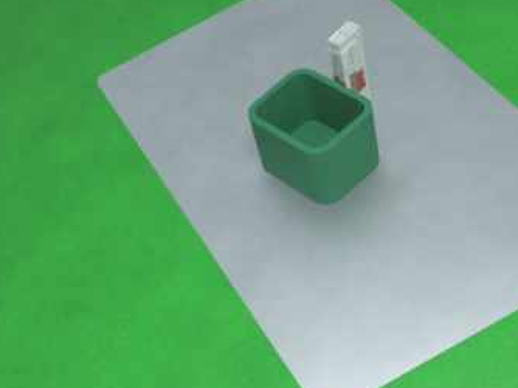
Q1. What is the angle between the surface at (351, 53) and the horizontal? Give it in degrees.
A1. 90 degrees

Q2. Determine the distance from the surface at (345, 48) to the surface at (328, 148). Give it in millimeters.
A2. 115mm

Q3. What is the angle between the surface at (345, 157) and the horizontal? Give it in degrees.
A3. 90 degrees

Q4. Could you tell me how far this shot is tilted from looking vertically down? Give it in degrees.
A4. 43 degrees

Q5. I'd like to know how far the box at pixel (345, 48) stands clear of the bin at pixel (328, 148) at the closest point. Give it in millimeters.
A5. 19mm

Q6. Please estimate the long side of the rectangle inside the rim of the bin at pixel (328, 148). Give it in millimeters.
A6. 91mm

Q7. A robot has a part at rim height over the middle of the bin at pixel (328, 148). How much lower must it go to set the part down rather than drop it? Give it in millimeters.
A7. 64mm

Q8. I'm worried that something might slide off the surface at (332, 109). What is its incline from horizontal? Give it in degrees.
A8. 90 degrees

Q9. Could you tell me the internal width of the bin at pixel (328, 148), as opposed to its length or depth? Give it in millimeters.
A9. 70mm

